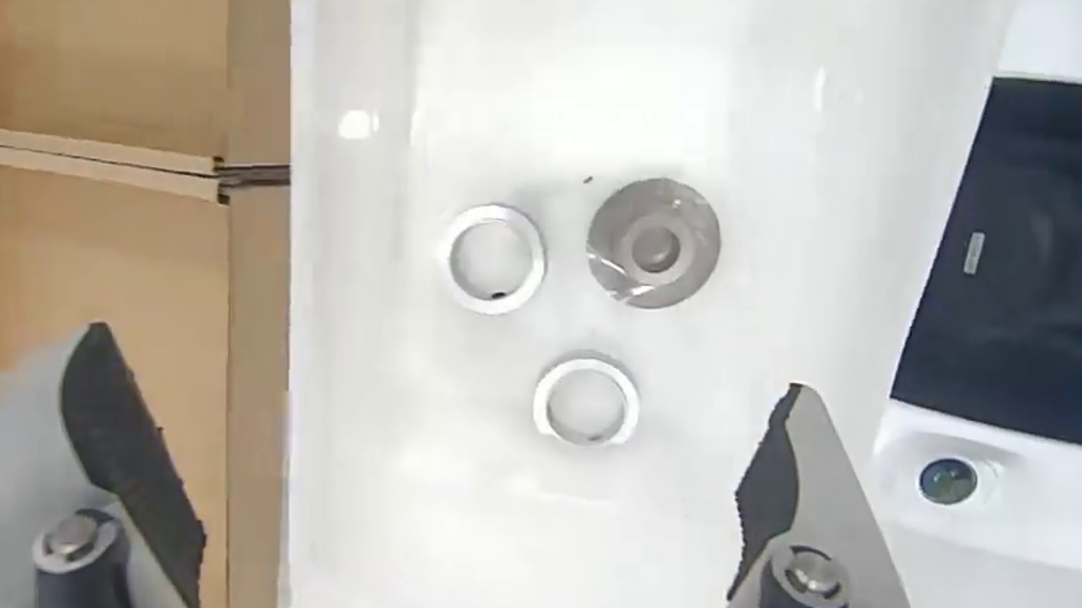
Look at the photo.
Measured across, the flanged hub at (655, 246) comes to 2 in.
